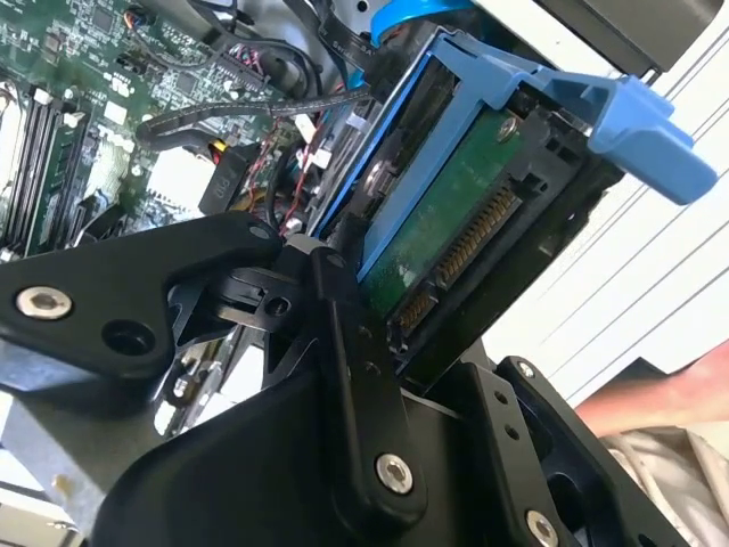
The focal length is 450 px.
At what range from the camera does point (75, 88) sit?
0.31 meters

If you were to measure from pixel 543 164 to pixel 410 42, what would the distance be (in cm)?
11.7

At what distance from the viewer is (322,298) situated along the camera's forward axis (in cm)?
9.9

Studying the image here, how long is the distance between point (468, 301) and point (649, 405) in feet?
2.14

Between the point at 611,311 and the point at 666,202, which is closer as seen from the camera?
the point at 666,202

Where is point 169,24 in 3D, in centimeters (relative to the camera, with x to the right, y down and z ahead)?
(-12.5, -16.0, 28.8)

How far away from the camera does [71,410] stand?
0.06 meters

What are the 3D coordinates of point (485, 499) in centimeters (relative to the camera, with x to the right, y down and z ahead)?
(2.1, 3.9, 7.6)

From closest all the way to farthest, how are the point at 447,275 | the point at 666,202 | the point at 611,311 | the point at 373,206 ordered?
the point at 447,275
the point at 373,206
the point at 666,202
the point at 611,311

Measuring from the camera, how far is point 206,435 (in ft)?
0.21

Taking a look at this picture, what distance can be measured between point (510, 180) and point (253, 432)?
6.7 centimetres

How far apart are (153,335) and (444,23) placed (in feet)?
0.51

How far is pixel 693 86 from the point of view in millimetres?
308

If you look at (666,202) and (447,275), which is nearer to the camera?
(447,275)

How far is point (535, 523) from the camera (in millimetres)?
70

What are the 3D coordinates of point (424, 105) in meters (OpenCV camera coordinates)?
(0.020, -0.053, 0.144)

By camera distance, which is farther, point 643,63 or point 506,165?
point 643,63

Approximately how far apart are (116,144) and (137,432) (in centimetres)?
32.1

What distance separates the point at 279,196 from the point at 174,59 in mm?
117

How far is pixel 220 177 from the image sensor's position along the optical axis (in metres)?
0.14

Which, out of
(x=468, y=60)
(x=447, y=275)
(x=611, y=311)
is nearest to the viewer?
(x=447, y=275)

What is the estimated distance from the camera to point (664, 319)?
16.41 inches

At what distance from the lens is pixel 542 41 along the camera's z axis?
0.503 feet
